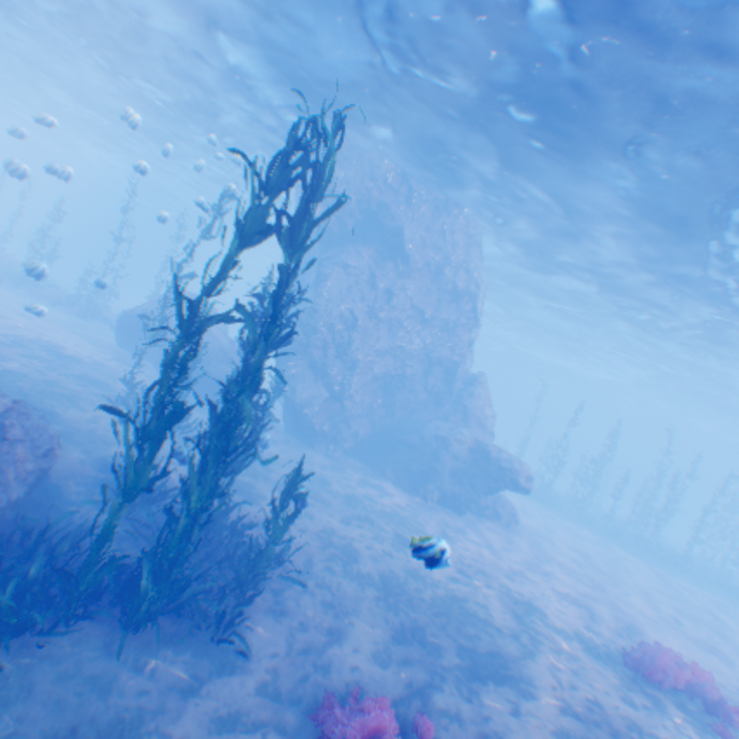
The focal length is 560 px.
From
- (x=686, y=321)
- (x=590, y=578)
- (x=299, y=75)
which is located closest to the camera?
(x=299, y=75)

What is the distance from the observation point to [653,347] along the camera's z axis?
3803cm

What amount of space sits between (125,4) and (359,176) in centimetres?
1067

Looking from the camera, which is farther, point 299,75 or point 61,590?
point 299,75

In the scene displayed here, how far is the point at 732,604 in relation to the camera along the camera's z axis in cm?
2959

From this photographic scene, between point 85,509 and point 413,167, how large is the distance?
18.8m

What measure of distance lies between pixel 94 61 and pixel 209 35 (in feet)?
39.7

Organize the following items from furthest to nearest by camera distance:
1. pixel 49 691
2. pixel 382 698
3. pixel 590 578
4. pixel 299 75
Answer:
pixel 590 578 > pixel 299 75 > pixel 382 698 > pixel 49 691

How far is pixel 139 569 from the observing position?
925 centimetres

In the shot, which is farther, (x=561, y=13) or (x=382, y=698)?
(x=561, y=13)

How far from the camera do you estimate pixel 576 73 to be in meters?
13.4

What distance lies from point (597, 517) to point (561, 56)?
123 ft

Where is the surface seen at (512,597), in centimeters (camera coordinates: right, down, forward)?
(377, 597, 1484)

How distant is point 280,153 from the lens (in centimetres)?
846

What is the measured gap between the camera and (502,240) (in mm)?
28671

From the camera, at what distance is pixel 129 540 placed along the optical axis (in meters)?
10.8

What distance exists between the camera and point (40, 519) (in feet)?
33.4

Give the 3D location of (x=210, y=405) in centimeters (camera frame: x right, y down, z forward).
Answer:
(-260, 56, 913)

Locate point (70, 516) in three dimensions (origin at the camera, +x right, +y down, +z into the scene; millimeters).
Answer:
(-5668, 2754, 10596)

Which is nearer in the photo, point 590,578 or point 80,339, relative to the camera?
point 590,578

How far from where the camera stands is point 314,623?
10567 mm

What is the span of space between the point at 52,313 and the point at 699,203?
29.4 m

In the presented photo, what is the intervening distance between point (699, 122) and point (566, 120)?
137 inches
